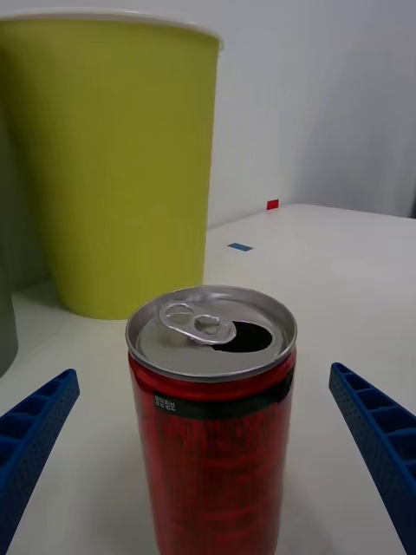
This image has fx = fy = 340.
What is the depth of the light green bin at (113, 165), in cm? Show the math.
True span ~ 23.2 cm
Edge pixels: (88, 317), (112, 19)
Span in pixels = sqrt((112 - 88)**2 + (317 - 19)**2) = 299 px
Distance = focal length * true span / span in pixels = 340 * 23.2 / 299 = 26.4 cm
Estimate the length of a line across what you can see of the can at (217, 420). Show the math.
True span ~ 4.7 cm
Edge pixels: (138, 420), (289, 420)
Span in pixels = 289 - 138 = 151 px
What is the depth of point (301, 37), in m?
0.617
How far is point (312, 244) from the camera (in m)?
0.504
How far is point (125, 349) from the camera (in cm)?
27.3
